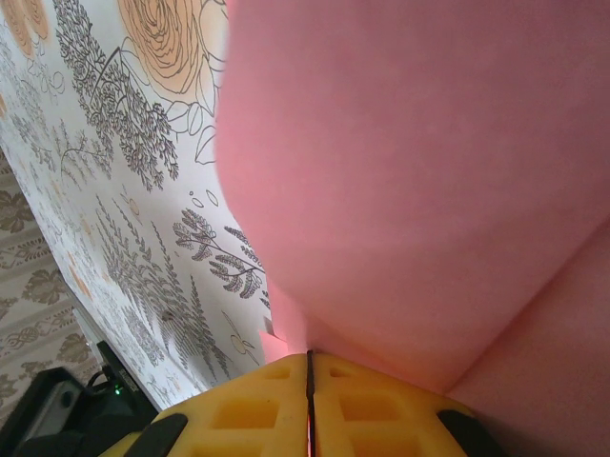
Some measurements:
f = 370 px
Tell me the depth offset from the spot at (424, 382) to the spot at (104, 168).
A) 10 cm B) 6 cm
A) 10 cm
For this image, is the camera closer to the spot at (360, 297) or not, when compared with the spot at (104, 264)?
A) Yes B) No
A) Yes
Between the spot at (424, 382) and the spot at (104, 264), what's the distance?
A) 25 cm B) 56 cm
A) 25 cm
